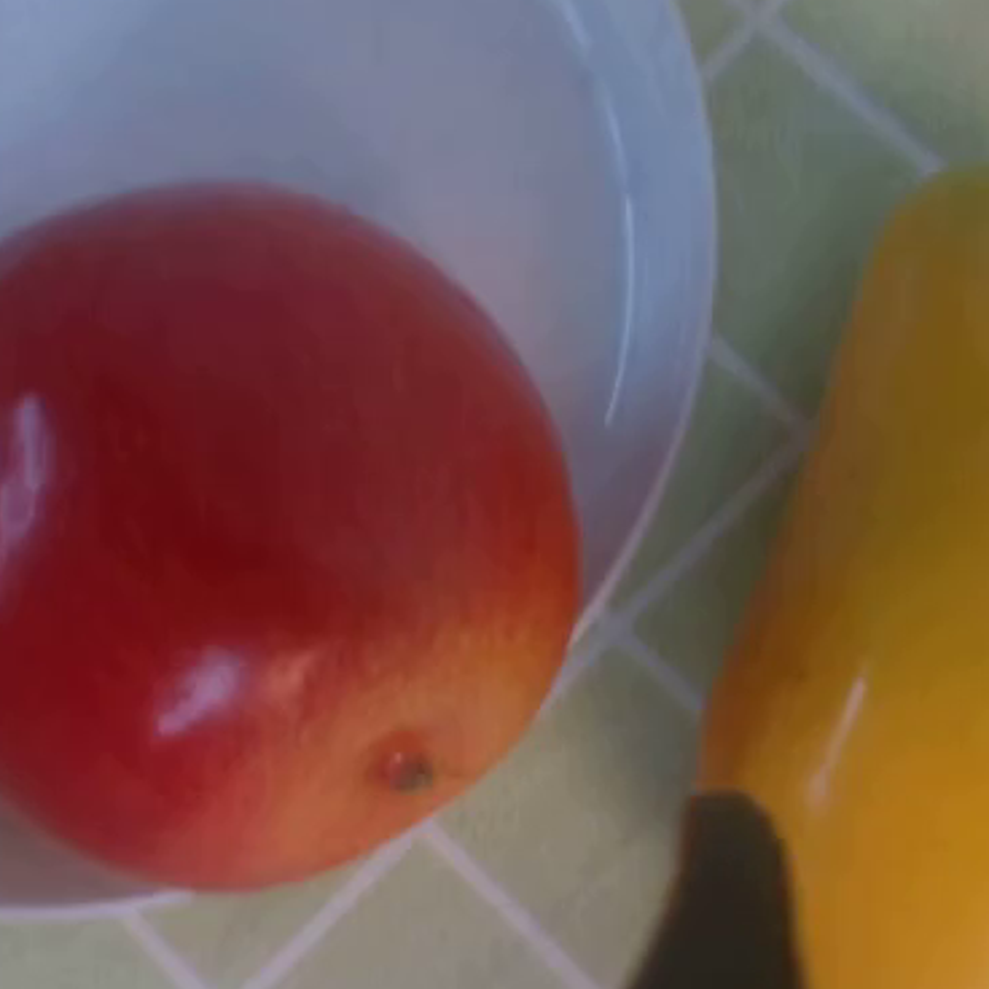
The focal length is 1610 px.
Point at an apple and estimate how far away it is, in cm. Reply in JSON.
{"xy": [219, 533], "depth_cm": 16.2}
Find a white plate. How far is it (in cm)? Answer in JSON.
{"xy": [482, 90], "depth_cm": 23.9}
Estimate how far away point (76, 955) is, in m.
0.236
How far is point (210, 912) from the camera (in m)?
0.235
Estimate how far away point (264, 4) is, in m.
0.243
